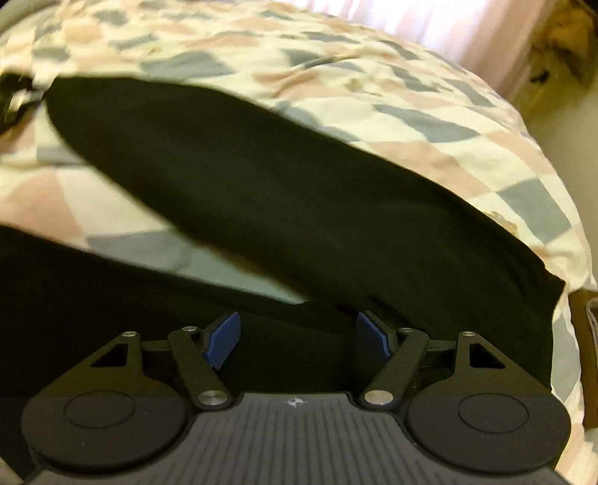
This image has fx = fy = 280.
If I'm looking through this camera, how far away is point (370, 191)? Estimated at 27.2 cm.
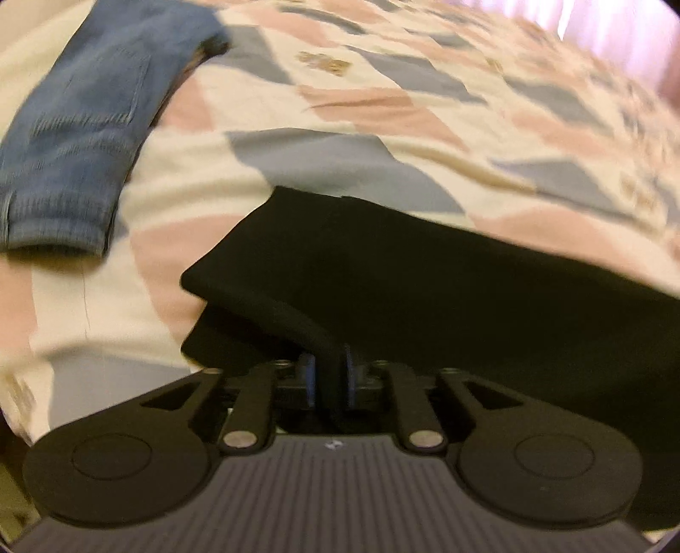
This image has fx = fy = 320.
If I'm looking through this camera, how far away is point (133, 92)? Estimated at 22.0 cm.
